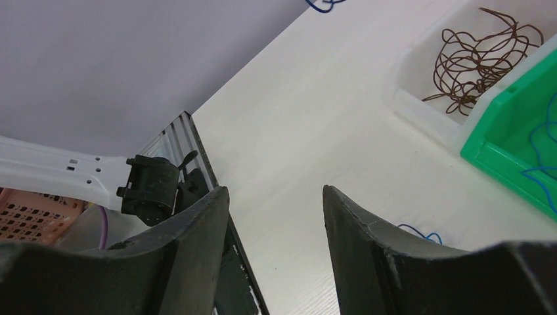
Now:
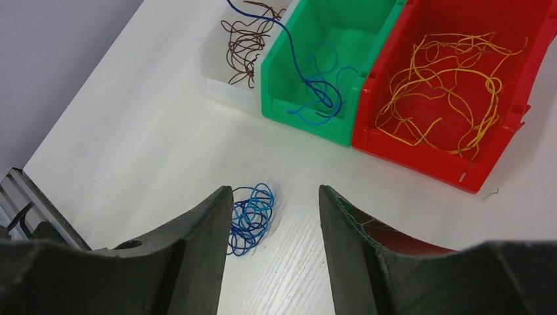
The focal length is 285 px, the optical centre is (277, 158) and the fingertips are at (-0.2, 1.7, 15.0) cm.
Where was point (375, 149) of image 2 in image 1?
out of view
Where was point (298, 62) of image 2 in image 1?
[551, 107]
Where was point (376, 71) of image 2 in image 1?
out of view
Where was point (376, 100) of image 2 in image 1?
out of view
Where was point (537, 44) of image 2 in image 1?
out of view
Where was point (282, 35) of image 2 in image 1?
[542, 65]
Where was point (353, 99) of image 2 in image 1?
out of view
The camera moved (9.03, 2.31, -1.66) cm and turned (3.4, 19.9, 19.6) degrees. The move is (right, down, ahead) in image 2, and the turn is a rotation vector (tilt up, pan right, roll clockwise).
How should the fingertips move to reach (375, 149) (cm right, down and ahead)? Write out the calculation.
Same point in image 1: out of view, so can't triangulate
Depth by eye ≈ 28.4 cm
Right of the camera = (x - centre x) * depth / focal length = (375 - 277) * 28.4 / 285 = 9.8 cm
Down from the camera = (y - centre y) * depth / focal length = (149 - 158) * 28.4 / 285 = -0.9 cm
Offset = (right, down, depth) - fingertips = (9.8, -0.9, 28.4) - (-0.2, 1.7, 15.0) = (10.0, -2.6, 13.4) cm
Would the fingertips close on that exact spot? no
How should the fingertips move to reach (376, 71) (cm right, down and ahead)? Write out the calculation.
Same point in image 1: out of view, so can't triangulate
Depth by eye ≈ 26.4 cm
Right of the camera ≈ 9.3 cm
Down from the camera ≈ -8.2 cm
Offset = (right, down, depth) - fingertips = (9.3, -8.2, 26.4) - (-0.2, 1.7, 15.0) = (9.5, -9.9, 11.4) cm
Would the fingertips close on that exact spot? no
